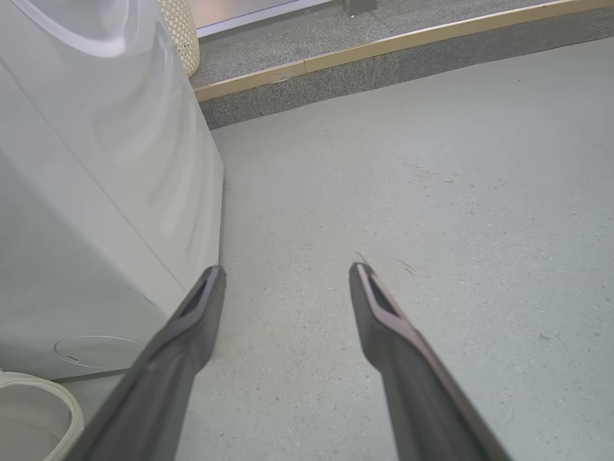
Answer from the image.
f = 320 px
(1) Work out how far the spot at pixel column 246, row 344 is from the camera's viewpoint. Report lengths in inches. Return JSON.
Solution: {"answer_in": 17.5}
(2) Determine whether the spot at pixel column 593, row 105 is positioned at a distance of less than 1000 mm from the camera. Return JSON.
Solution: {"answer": true}
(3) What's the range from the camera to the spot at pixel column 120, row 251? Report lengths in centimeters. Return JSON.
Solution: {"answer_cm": 26.5}
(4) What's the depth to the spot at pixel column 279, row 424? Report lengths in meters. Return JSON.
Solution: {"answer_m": 0.372}
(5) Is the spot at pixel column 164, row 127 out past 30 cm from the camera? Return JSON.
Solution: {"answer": true}
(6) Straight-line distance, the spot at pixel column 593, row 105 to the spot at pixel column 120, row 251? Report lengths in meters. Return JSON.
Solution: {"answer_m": 0.917}
